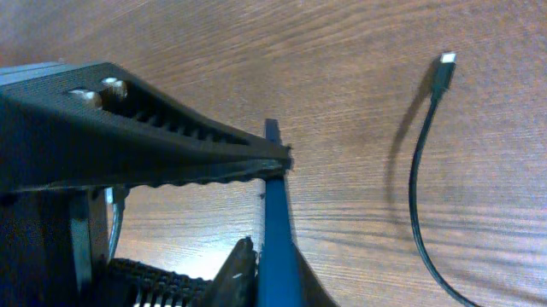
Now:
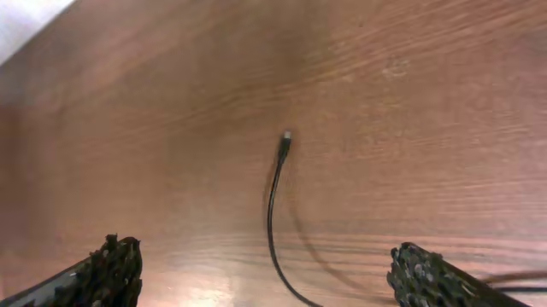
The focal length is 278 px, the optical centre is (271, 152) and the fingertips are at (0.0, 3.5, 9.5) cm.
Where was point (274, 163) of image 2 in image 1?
[417, 100]
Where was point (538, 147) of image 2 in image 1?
out of view
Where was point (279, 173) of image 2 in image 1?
[432, 115]
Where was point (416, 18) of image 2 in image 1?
out of view
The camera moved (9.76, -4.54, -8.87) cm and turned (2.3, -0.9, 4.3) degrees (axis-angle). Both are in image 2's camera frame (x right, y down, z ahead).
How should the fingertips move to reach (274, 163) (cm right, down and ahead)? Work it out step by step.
In image 1: (417, 100)
Lens distortion: small
With the camera's turn undone = (417, 100) rotated by (-2.3, 0.9, -4.3) degrees = (418, 100)
Disparity in x = 418 - 274 = 144 px
Pixels from centre = 418 - 271 = 147 px
Depth = (focal length * move right - pixels from centre * move ahead) / disparity = (278 * 9.76 - 147 * (-8.87)) / 144 = (2713.28 - (-1303.89)) / 144 = 4017.17 / 144 = 27.9 cm
Right of the camera = (x - centre x) * depth / focal length = (274 - 271) * 27.9 / 278 = 0.3 cm
Down from the camera = (y - centre y) * depth / focal length = (163 - 152) * 27.9 / 278 = 1.1 cm
Offset = (right, down, depth) - fingertips = (0.3, 1.1, 27.9) - (0.0, 3.5, 9.5) = (0.3, -2.4, 18.4) cm
Would the fingertips close on that exact spot? no
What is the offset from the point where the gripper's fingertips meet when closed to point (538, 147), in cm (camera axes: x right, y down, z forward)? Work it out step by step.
In image 1: out of view, so can't triangulate
Depth by eye ≈ 18.1 cm
Right of the camera ≈ 17.6 cm
Down from the camera ≈ -0.3 cm
Offset = (right, down, depth) - fingertips = (17.6, -0.3, 18.1) - (0.0, 3.5, 9.5) = (17.6, -3.8, 8.6) cm
Would the fingertips close on that exact spot? no
